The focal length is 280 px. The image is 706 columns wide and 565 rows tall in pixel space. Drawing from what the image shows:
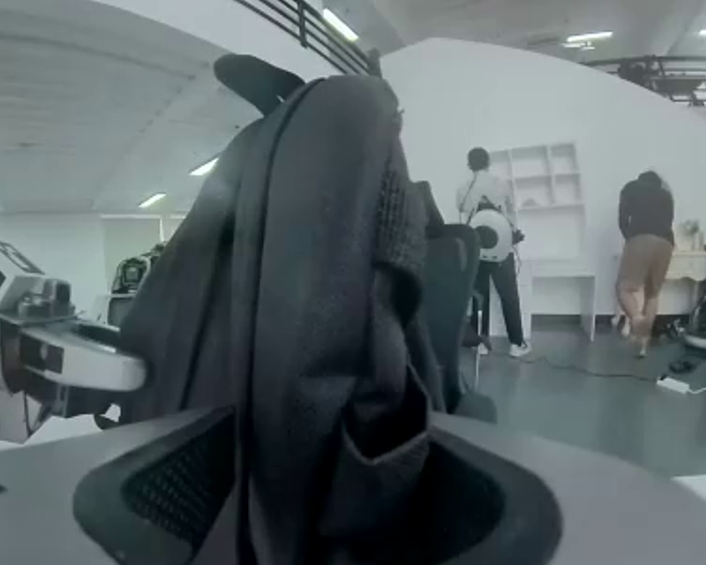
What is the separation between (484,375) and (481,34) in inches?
274.77

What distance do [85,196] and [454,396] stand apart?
578.8cm

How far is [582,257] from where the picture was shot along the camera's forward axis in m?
2.405

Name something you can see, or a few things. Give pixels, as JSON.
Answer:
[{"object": "backpack", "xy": [298, 302]}]

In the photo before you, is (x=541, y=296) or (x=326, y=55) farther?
(x=541, y=296)

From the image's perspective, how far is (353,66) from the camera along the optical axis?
2888mm

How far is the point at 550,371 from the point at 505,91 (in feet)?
9.082

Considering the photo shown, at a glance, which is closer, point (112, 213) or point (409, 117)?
point (409, 117)

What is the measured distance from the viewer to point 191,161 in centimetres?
322.1

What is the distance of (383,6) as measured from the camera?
3.354 metres

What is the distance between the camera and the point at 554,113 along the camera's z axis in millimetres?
2351

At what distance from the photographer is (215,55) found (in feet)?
4.451

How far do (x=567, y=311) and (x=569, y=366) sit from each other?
1.100 m

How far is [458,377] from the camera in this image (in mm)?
739

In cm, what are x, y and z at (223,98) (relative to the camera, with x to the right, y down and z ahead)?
(-111.7, -161.9, 203.4)

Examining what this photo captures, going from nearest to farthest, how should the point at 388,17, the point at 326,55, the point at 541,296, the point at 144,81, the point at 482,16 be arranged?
the point at 144,81 < the point at 326,55 < the point at 541,296 < the point at 388,17 < the point at 482,16

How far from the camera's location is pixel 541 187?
253.0cm

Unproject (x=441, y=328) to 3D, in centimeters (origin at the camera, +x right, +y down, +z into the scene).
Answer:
(23.7, 12.4, 75.1)
